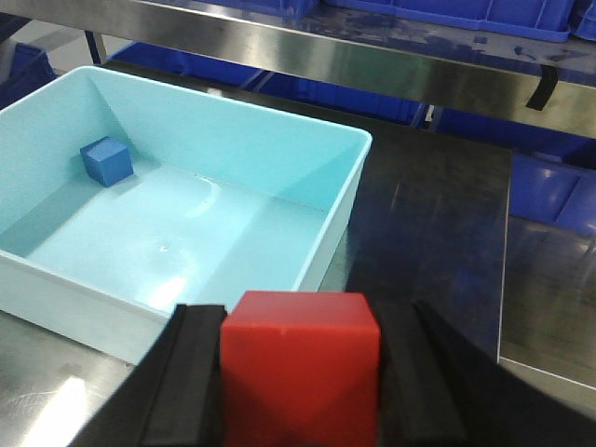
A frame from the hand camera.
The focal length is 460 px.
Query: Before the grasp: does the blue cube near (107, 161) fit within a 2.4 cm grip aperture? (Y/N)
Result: N.
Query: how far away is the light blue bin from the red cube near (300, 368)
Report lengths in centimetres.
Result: As the crow flies, the red cube near (300, 368) to the light blue bin is 26.5 cm.
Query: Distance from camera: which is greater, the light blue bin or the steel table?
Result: Looking at the light blue bin and the steel table, the one further back is the steel table.
